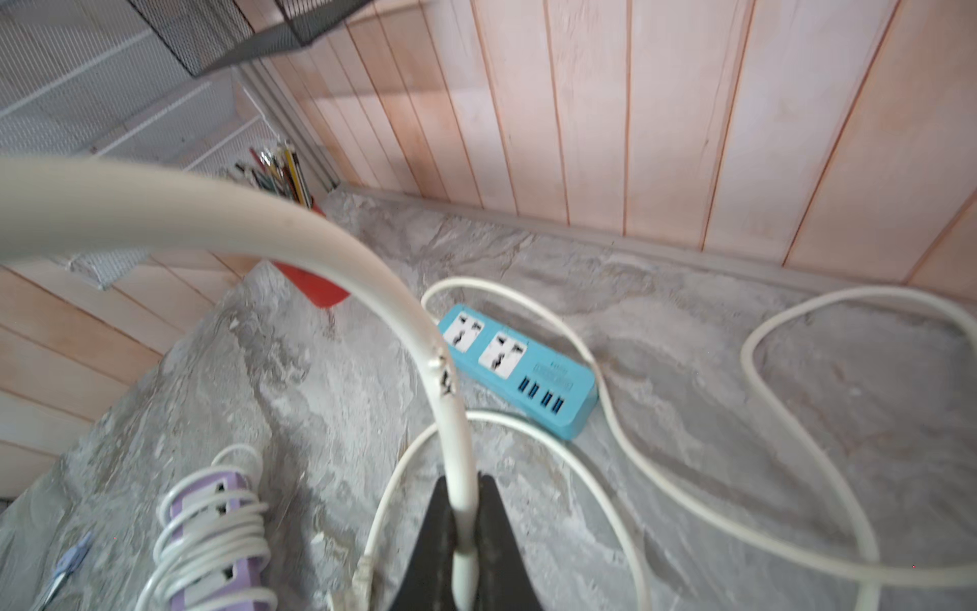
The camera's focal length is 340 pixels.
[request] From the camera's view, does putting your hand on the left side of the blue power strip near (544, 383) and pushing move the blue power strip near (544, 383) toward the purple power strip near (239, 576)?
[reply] no
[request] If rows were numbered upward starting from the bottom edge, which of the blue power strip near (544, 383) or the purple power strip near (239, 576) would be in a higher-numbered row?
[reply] the blue power strip
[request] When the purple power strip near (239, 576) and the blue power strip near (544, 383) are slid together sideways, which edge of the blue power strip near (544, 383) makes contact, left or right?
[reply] left
